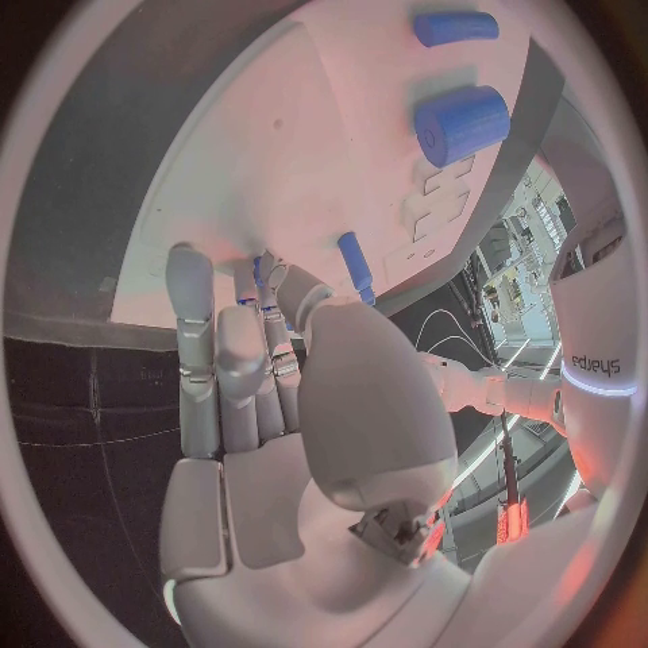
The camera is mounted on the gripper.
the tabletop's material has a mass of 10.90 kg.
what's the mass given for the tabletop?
10.90 kg
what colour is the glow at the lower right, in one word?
red
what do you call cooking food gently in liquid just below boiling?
simmering
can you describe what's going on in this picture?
a grey robot hand is reaching over a pale table with some blue cylindrical pieces on it. the view is through a round, fisheye-style lens, with part of a white robot body on the right. a busy indoor space with bright strip lights shows in the background.
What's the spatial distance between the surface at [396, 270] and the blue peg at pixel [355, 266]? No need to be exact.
0.18 m
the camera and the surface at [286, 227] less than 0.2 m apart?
yes
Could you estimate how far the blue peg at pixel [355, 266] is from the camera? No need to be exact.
0.14 m
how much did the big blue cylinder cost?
can't tell its price from a photo.
